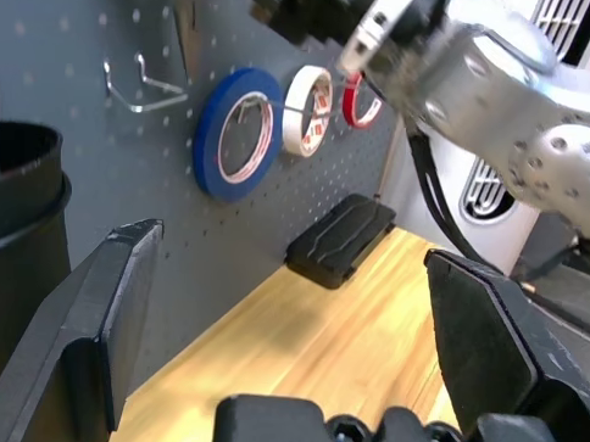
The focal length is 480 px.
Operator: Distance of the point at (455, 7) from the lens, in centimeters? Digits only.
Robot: 24.3
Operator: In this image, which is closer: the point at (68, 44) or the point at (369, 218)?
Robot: point at (68, 44)
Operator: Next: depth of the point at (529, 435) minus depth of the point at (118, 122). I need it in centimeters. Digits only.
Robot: -23.7
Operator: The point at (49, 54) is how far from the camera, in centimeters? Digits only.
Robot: 24.7
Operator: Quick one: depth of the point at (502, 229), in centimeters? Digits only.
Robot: 113.9
